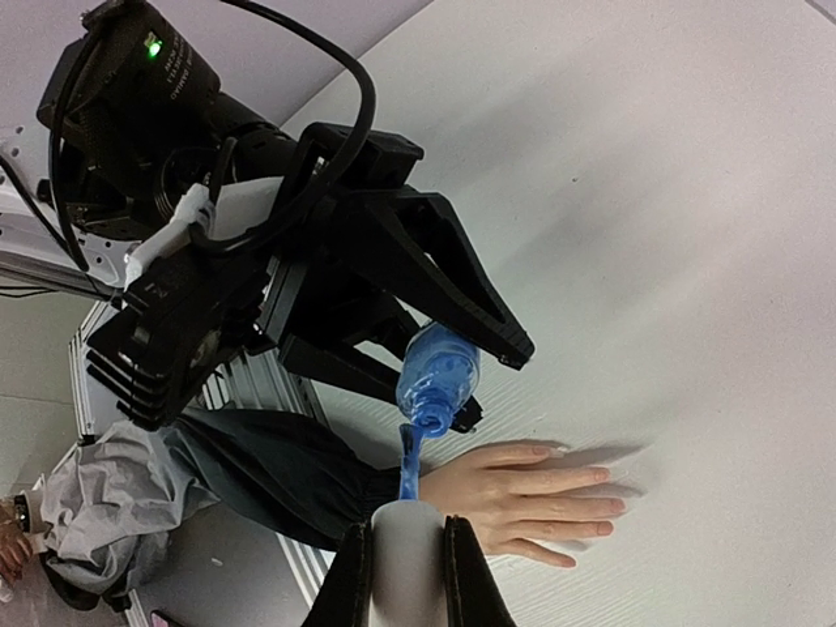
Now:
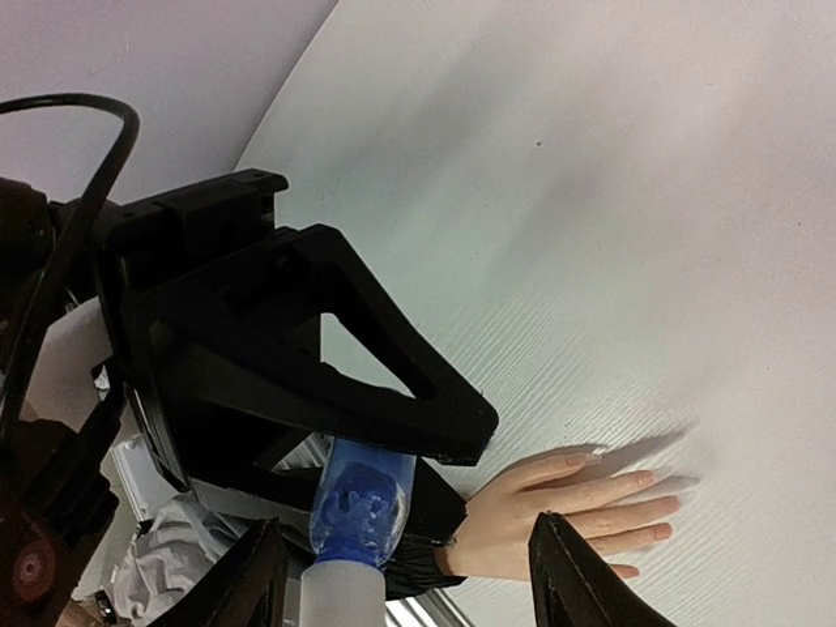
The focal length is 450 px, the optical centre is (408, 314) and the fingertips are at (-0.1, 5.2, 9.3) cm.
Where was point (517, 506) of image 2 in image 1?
[482, 480]
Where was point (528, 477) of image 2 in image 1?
[495, 457]
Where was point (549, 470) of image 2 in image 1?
[515, 455]
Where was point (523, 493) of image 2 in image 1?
[488, 470]
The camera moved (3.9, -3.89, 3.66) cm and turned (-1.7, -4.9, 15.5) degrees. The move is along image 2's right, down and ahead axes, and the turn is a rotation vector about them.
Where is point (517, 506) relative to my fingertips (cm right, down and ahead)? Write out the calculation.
Match in image 1: (482, 480)
Lens distortion: too large to triangulate
Depth ~ 28.7 cm
Right of the camera ~ 7.6 cm
Down from the camera ~ 13.3 cm
Offset = (right, down, depth) - fingertips = (7.6, 13.3, 28.7) - (-0.1, 5.2, 9.3) = (7.7, 8.1, 19.4) cm
If I closed now, would that point be between the fingertips? no
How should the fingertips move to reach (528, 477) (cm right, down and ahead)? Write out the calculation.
Match in image 1: (495, 457)
Lens distortion: too large to triangulate
Depth ~ 29.8 cm
Right of the camera ~ 8.5 cm
Down from the camera ~ 11.6 cm
Offset = (right, down, depth) - fingertips = (8.5, 11.6, 29.8) - (-0.1, 5.2, 9.3) = (8.6, 6.4, 20.5) cm
If I closed now, would that point be between the fingertips? no
